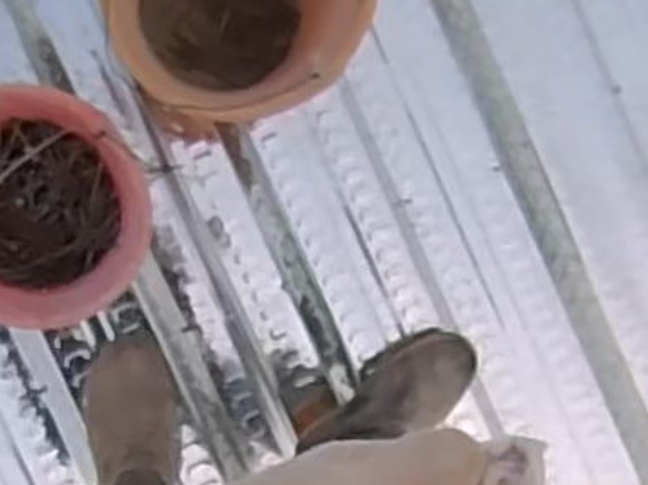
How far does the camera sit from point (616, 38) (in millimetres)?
1403

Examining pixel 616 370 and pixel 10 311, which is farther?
pixel 616 370

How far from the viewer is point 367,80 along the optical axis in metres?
1.342

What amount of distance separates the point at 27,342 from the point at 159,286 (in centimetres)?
17.3

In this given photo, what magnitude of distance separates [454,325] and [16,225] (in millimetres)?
573

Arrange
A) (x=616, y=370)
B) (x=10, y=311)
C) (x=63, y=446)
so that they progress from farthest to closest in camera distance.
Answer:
(x=616, y=370) → (x=63, y=446) → (x=10, y=311)

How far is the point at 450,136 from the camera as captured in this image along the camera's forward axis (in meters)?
1.366

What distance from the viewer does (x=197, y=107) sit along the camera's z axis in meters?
1.067

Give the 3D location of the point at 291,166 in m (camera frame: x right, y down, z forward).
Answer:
(-0.040, -0.094, 1.276)

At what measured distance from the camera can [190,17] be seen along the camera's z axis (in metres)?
1.238

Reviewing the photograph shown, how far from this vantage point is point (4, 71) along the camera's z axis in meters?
1.210

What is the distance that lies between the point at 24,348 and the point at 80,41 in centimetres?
37.9

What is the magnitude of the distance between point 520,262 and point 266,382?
36.7 cm

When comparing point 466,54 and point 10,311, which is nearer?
point 10,311

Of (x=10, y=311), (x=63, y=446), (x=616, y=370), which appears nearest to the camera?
(x=10, y=311)

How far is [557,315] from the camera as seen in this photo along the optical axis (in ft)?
4.578

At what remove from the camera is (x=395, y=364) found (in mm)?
1266

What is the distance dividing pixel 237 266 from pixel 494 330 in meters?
0.348

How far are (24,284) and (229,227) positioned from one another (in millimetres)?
284

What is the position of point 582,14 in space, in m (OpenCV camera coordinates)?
(0.340, -0.301, 1.384)

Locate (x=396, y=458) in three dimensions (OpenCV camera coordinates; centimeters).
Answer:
(2.8, 8.3, 40.4)

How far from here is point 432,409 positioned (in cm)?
124.9
